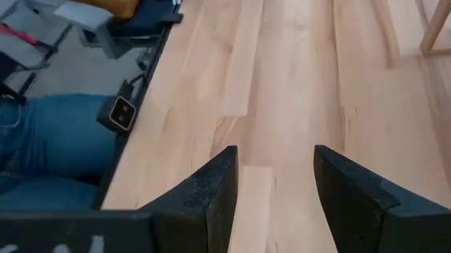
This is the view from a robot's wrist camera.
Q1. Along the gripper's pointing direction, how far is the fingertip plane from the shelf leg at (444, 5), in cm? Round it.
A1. 26 cm

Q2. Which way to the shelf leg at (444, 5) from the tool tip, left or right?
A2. right

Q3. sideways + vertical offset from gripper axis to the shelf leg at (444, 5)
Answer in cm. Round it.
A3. 23 cm right; 7 cm up

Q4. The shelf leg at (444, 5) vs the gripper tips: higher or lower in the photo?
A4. higher

